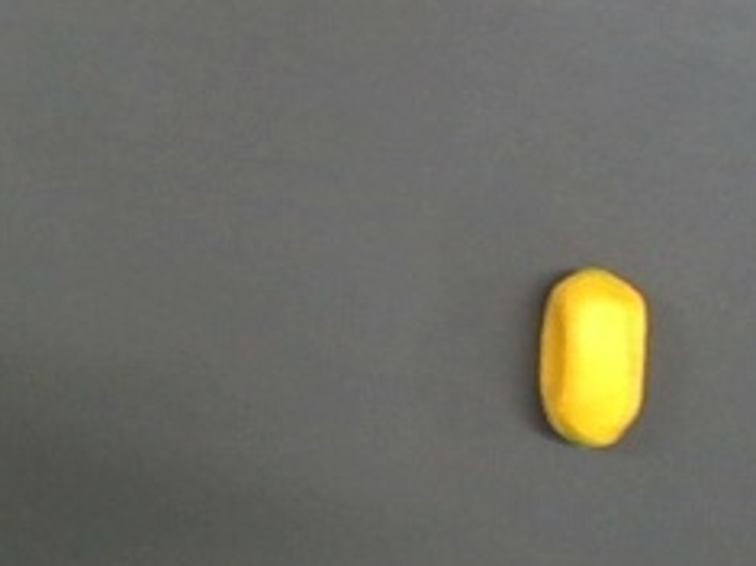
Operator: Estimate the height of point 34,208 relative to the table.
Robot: Approx. 0.0 cm
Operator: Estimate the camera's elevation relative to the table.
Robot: Approx. 59.0 cm
